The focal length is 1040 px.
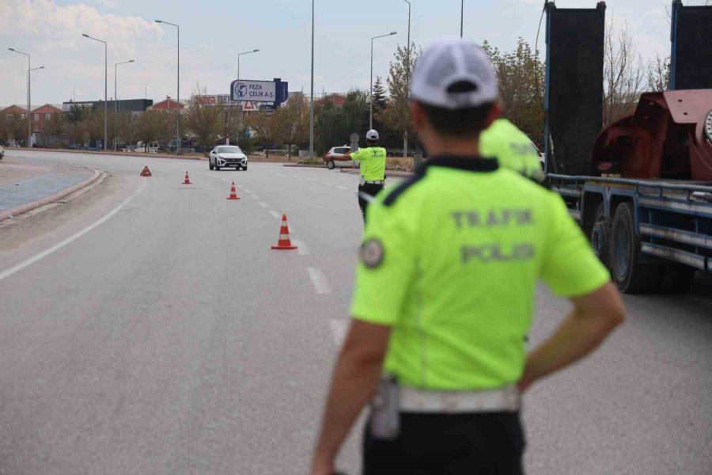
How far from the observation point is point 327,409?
7.23 feet

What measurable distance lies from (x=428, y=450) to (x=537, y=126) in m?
38.7

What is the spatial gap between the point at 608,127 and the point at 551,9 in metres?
1.84

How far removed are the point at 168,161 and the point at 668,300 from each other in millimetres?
70439

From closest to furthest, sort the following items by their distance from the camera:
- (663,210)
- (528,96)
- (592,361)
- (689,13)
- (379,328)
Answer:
1. (379,328)
2. (592,361)
3. (663,210)
4. (689,13)
5. (528,96)

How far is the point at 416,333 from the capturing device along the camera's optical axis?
7.34 feet

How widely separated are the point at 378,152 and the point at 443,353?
12.5 m

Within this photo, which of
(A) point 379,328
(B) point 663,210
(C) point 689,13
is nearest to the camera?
(A) point 379,328

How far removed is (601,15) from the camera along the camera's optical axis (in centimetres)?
1290

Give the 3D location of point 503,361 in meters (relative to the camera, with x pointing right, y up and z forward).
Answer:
(0.33, -0.27, 2.29)

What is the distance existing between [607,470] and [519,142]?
5.25 feet

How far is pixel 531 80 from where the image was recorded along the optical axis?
134 ft

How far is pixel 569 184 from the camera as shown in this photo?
12.5 metres

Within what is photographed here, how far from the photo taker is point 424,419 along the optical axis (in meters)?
2.23

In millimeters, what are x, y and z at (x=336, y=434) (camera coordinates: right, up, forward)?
(-41, -415, 2186)

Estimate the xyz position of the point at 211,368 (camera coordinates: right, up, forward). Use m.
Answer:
(-0.98, -0.89, 7.06)

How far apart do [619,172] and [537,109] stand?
26.8 metres

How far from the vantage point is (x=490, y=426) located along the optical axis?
2.27 meters

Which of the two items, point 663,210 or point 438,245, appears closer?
point 438,245

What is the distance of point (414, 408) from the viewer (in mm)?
2219

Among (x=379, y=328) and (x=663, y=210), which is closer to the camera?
(x=379, y=328)

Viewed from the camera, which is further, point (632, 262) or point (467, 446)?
point (632, 262)

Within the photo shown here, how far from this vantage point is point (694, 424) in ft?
18.7
